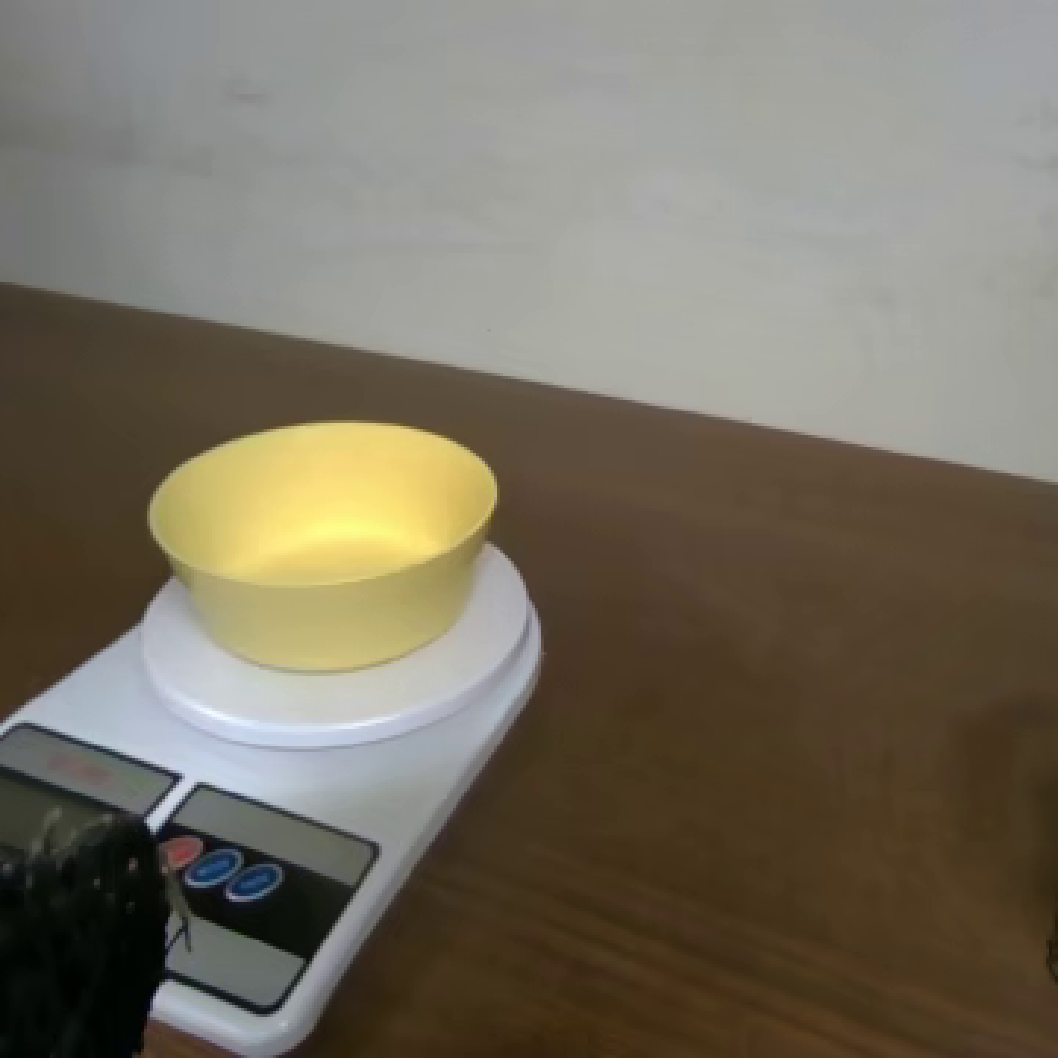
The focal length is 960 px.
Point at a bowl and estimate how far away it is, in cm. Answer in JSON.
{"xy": [324, 518], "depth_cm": 39.4}
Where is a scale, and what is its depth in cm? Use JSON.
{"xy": [292, 774], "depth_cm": 30.7}
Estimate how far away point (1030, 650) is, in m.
0.433
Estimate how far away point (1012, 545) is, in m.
0.518
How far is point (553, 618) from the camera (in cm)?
43.2
